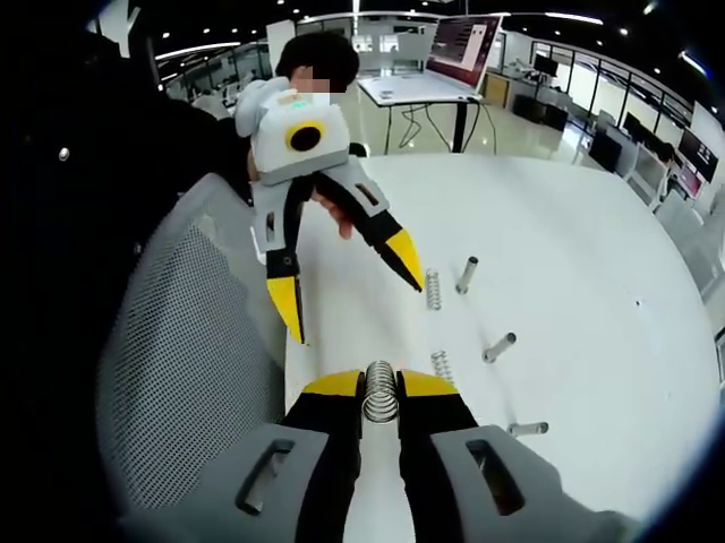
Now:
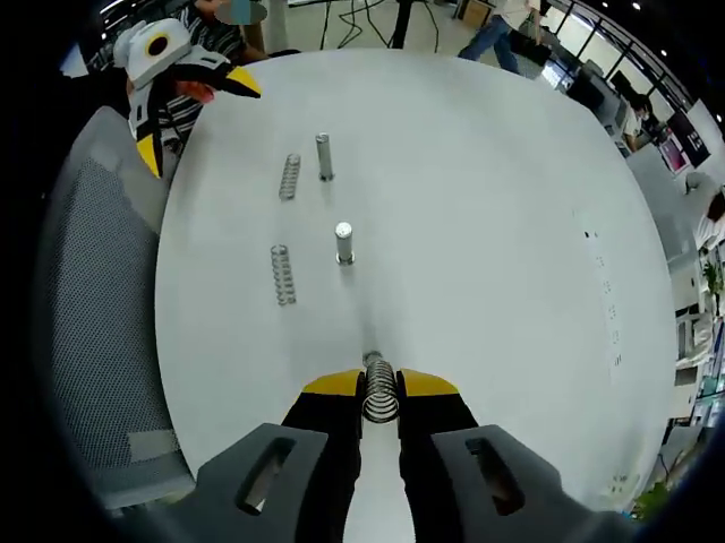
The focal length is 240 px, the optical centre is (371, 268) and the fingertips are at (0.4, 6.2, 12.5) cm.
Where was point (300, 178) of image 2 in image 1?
[441, 289]
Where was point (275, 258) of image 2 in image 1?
[438, 362]
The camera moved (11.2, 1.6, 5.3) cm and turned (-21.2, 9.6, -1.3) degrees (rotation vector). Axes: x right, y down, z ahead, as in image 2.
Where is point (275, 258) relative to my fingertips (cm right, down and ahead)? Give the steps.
Same point in image 1: (438, 362)
Lens distortion: too large to triangulate
Estimated depth ~ 20.9 cm
Right of the camera ~ -8.8 cm
Down from the camera ~ -0.9 cm
Offset = (right, down, depth) - fingertips = (-8.8, -0.9, 20.9) - (0.4, 6.2, 12.5) = (-9.2, -7.1, 8.4) cm
Between the fingers? no
